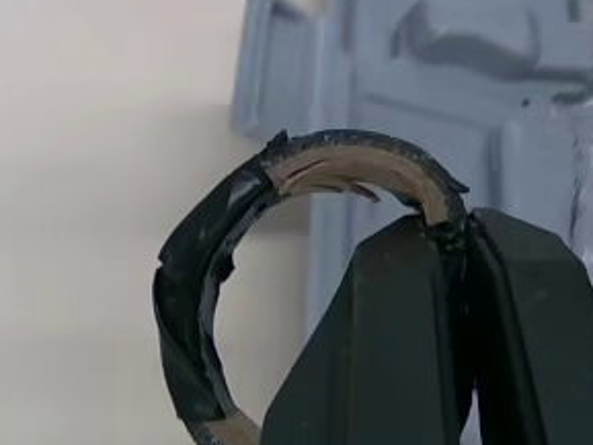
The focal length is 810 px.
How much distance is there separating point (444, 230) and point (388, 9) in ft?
0.457

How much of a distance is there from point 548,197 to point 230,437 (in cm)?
12.0

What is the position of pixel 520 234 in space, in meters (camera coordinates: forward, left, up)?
(0.083, -0.024, -0.001)

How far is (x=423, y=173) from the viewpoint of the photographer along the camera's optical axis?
0.088 meters

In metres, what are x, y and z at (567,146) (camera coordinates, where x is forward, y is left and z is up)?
(0.192, -0.067, 0.018)

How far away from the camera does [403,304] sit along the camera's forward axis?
0.074 metres

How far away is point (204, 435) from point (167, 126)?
134 mm

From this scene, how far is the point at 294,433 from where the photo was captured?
65mm

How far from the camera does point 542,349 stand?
2.65 inches

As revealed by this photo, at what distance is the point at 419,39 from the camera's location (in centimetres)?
20.7

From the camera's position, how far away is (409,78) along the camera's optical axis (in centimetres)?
20.3

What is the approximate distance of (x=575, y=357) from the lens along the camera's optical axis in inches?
2.61

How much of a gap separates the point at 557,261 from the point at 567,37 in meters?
0.146

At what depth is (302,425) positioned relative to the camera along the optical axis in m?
0.065

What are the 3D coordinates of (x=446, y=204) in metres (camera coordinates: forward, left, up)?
(0.088, -0.017, 0.002)

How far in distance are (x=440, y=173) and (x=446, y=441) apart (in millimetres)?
36

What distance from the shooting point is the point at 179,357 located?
9.0 cm

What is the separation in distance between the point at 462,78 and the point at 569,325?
0.468 feet
